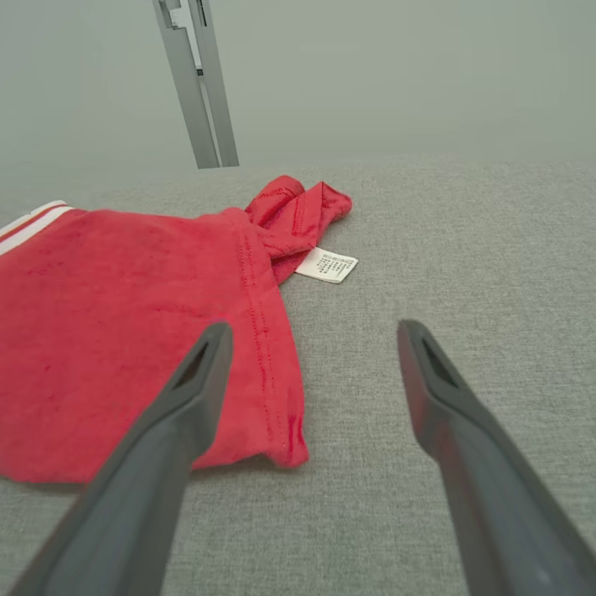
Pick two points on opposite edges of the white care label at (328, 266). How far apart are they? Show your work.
Actual size ≈ 3.0 cm
Edges: (304, 259), (348, 272)
Apparent size = √((348 - 304)² + (272 - 259)²) = 46 px
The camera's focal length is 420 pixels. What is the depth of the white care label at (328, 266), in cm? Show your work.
Depth = focal length × actual size / apparent size = 420 × 3.0 / 46 = 27.4 cm
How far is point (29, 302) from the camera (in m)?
0.18
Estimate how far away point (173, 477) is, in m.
0.07
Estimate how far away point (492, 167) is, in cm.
36.4
